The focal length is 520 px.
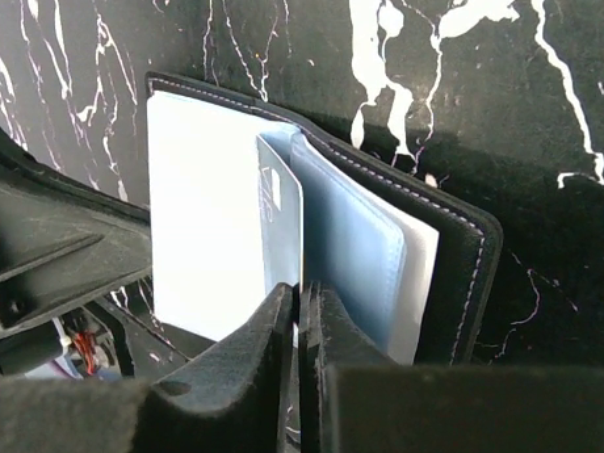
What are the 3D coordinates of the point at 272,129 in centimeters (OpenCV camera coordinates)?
(-1.0, -3.2, 17.3)

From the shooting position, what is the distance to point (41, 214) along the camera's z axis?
218mm

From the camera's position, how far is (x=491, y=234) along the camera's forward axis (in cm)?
12.1

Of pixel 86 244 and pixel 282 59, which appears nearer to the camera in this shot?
pixel 282 59

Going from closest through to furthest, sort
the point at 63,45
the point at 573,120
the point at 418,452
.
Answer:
the point at 418,452, the point at 573,120, the point at 63,45

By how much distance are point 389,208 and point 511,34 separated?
0.051 meters

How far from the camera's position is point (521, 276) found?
5.07 inches

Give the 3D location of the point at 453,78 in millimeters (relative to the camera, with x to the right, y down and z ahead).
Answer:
(37, -36, 124)

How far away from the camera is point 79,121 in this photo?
0.937ft

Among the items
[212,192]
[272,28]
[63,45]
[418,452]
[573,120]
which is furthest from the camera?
[63,45]

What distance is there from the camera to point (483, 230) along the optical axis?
0.122 metres

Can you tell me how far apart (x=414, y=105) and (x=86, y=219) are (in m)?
0.152

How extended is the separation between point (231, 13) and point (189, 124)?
4.5 centimetres

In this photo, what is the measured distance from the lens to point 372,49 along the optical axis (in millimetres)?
137

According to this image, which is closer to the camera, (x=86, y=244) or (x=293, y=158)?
(x=293, y=158)

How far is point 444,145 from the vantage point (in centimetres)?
13.2

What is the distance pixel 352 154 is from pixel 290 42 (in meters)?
0.041

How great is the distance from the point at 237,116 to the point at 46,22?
15.4 cm

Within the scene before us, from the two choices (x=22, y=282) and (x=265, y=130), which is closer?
(x=265, y=130)

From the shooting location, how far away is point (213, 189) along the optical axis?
20.2 centimetres

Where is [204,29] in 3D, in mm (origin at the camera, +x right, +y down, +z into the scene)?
(-34, -69, 184)

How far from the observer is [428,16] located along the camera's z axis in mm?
123

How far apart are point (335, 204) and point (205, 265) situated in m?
0.083
